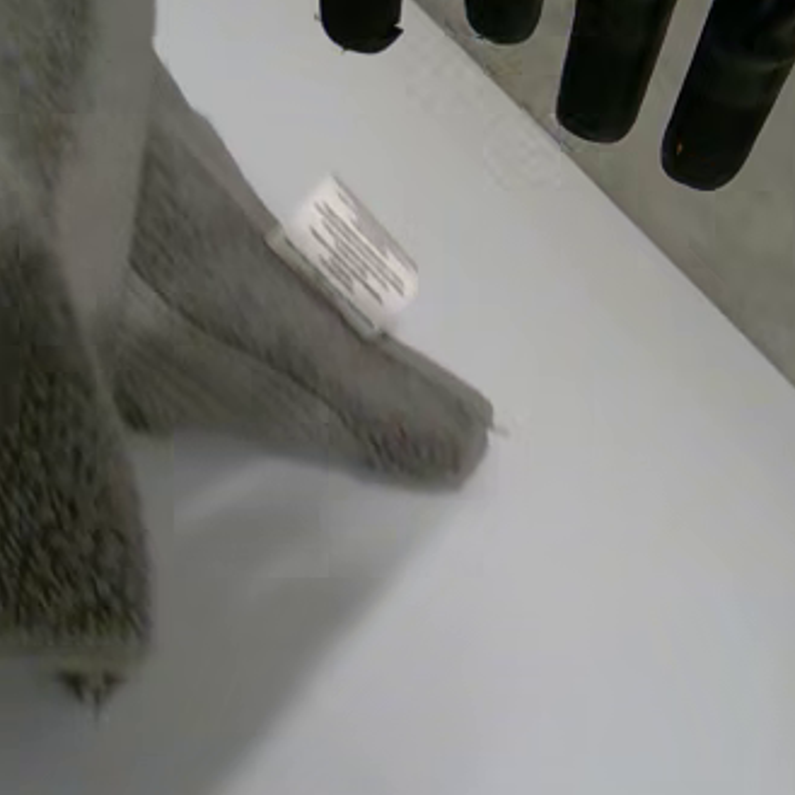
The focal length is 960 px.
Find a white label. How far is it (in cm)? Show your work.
Position in the image: (332, 240)
Edges: (301, 210), (402, 311)
Size in pixels = √((402 − 301)² + (311 − 210)²) = 143 px
Actual size ≈ 4.6 cm
Distance = focal length × actual size ÷ size in pixels = 960 × 4.6 ÷ 143 = 30.9 cm
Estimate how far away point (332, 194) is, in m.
0.31
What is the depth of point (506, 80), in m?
0.70
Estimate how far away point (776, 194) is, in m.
0.64
